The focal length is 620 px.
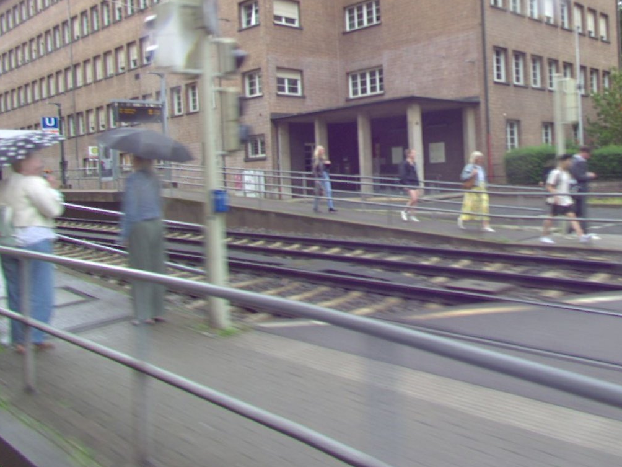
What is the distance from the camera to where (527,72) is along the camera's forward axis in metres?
28.6

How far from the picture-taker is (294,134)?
30774mm

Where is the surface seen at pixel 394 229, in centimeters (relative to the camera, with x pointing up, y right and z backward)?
(8, 181, -1326)

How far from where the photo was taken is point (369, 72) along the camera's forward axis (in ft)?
103

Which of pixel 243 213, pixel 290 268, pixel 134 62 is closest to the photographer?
pixel 290 268

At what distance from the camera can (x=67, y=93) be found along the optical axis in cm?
4847

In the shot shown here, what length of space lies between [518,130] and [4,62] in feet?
160

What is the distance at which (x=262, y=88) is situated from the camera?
30.1m

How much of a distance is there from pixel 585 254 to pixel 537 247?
0.97m

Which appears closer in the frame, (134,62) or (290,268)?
(290,268)

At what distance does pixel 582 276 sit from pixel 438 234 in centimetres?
406

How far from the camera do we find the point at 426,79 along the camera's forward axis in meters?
28.1

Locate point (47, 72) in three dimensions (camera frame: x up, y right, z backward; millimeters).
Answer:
(12238, -20132, -50483)

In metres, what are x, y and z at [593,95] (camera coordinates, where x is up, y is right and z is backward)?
(7.04, 14.94, -30.55)

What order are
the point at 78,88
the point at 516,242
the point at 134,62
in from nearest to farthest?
the point at 516,242, the point at 134,62, the point at 78,88

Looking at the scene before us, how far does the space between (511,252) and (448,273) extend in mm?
2565

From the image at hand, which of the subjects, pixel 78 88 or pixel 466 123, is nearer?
pixel 466 123

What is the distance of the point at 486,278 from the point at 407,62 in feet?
72.5

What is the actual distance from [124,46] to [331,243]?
32225 mm

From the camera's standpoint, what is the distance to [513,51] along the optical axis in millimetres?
27770

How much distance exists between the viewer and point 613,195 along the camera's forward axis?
962 cm

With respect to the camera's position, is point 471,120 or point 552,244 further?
point 471,120

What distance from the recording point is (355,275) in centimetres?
921
